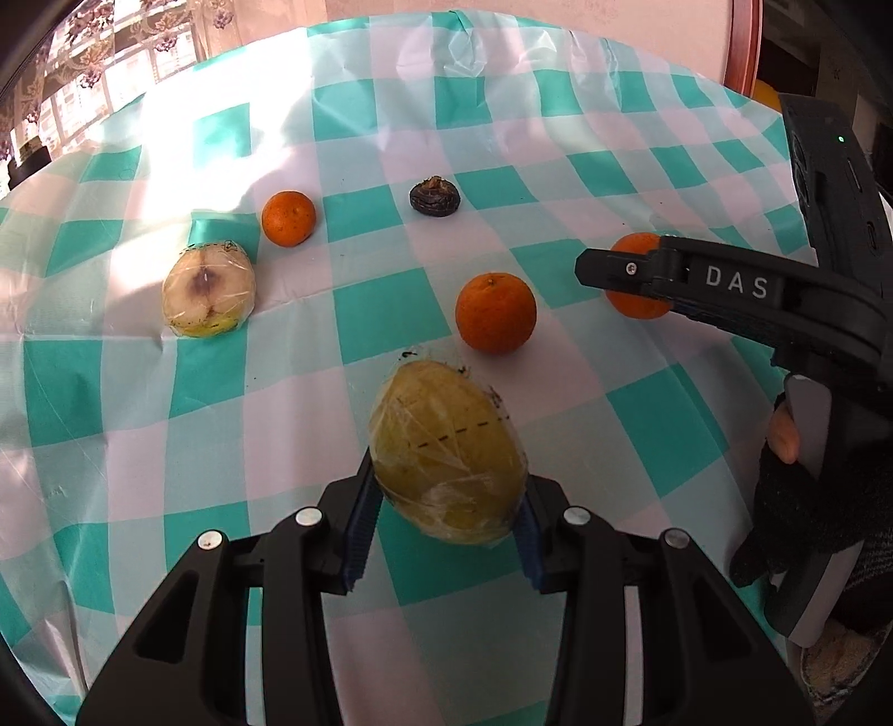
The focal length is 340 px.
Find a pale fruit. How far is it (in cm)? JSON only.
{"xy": [447, 454], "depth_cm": 8.1}
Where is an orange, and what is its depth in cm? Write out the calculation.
Location: (494, 306)
Edges: (455, 313), (536, 313)
Size in the image = 536 − 455 = 81 px
Actual size ≈ 3.6 cm
Distance from the camera = focal length × actual size ÷ size in the image = 340 × 3.6 ÷ 81 = 15.1 cm
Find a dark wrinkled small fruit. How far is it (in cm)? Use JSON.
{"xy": [435, 197], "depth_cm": 22.2}
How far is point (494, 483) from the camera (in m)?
0.08
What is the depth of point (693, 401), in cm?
14.2
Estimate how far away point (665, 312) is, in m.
0.14
